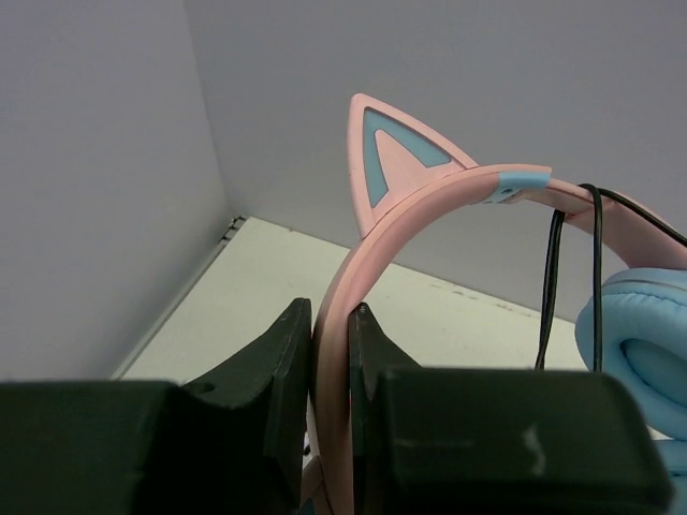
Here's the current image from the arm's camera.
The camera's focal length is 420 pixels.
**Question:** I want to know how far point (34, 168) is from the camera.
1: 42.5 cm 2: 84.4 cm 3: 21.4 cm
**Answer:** 1

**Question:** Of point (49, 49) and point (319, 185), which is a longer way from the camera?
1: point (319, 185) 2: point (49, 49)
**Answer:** 1

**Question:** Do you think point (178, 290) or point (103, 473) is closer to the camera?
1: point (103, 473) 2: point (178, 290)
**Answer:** 1

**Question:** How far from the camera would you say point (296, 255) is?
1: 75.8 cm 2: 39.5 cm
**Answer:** 1

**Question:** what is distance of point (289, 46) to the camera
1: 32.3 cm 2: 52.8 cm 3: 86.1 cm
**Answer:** 2

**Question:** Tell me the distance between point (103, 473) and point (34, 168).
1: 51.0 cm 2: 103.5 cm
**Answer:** 1

